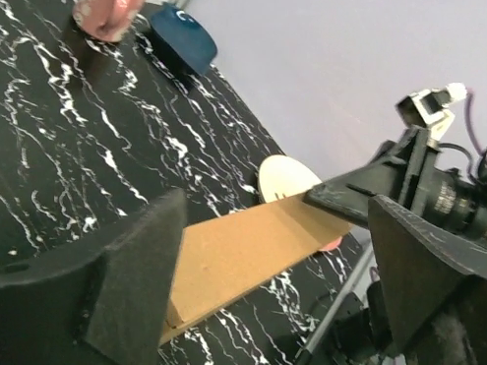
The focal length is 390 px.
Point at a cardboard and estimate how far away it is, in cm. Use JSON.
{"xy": [234, 252], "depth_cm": 29.2}
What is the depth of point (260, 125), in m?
0.826
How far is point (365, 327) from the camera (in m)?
0.534
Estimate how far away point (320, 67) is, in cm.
81.9
